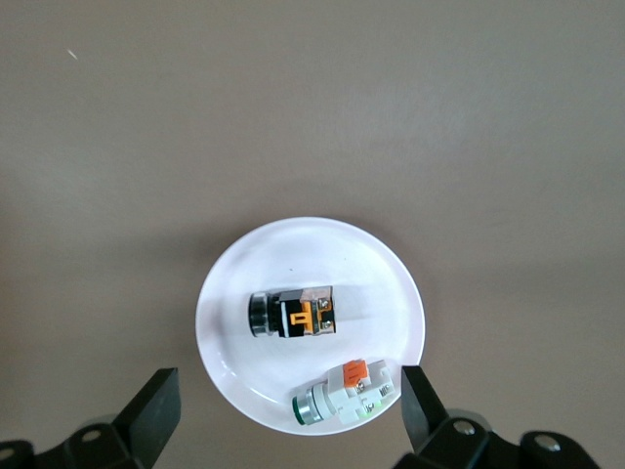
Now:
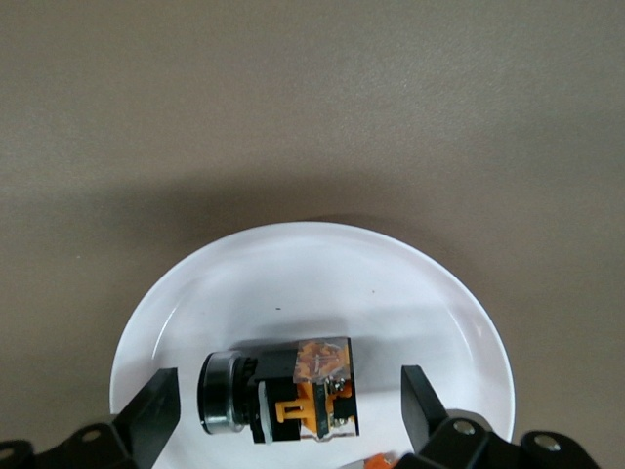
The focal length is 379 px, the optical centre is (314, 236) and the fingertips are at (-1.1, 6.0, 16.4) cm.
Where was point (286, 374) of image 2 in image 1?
[296, 298]
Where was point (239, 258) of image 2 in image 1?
[268, 240]
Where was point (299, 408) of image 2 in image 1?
[303, 317]
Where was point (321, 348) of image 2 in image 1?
[316, 290]
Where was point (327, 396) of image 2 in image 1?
[318, 310]
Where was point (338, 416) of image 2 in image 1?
[324, 321]
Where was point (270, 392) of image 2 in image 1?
[288, 308]
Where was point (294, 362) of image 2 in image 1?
[300, 294]
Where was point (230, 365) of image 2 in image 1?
[265, 299]
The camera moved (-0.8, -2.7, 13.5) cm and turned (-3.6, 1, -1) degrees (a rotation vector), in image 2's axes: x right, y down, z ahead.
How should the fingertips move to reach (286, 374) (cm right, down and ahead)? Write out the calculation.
Match in image 1: (296, 298)
Lens distortion: small
Without the rotation = (296, 298) rotated by (3.6, -1, 1) degrees = (289, 273)
Parallax in y = 273 - 374 = -101 px
Pixels from centre = 273 - 236 = 37 px
Depth = (focal length × move down - pixels from centre × move ahead) / parallax = (379 × (-2.7) - 37 × 13.5) / (-101) = (-1023.3 - 499.5) / (-101) = -1522.8 / (-101) = 15.1 cm
Right of the camera = (x - centre x) × depth / focal length = (286 - 314) × 15.1 / 379 = -1.1 cm
Down from the camera = (y - centre y) × depth / focal length = (374 - 236) × 15.1 / 379 = 5.5 cm
From the fingertips = (right, down, depth) - fingertips = (-1.1, 5.5, 15.1) - (-1.1, 6.0, 16.4) = (0.0, -0.5, -1.3) cm
Would the fingertips close on that exact spot? yes
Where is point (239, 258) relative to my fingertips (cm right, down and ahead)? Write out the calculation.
Match in image 1: (268, 240)
Lens distortion: small
Without the rotation = (268, 240) rotated by (3.6, -1, 1) degrees = (261, 215)
Parallax in y = 215 - 258 = -43 px
Pixels from centre = 215 - 236 = -21 px
Depth = (focal length × move down - pixels from centre × move ahead) / parallax = (379 × (-2.7) - (-21) × 13.5) / (-43) = (-1023.3 - (-283.5)) / (-43) = -739.8 / (-43) = 17.2 cm
Right of the camera = (x - centre x) × depth / focal length = (239 - 314) × 17.2 / 379 = -3.4 cm
Down from the camera = (y - centre y) × depth / focal length = (258 - 236) × 17.2 / 379 = 1.0 cm
From the fingertips = (right, down, depth) - fingertips = (-3.4, 1.0, 17.2) - (-1.1, 6.0, 16.4) = (-2.3, -5.0, 0.8) cm
Would the fingertips close on that exact spot? no
